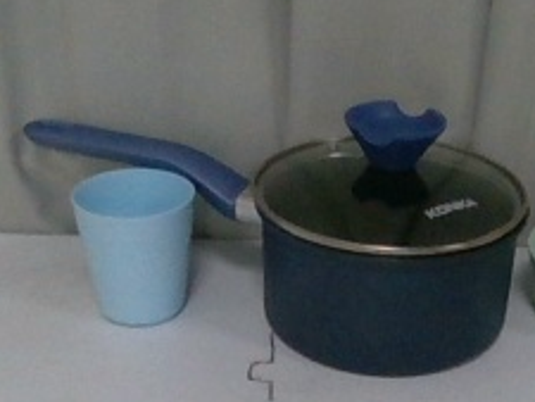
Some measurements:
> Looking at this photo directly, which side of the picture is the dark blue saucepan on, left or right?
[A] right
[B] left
[A] right
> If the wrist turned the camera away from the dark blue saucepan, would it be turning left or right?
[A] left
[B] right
[A] left
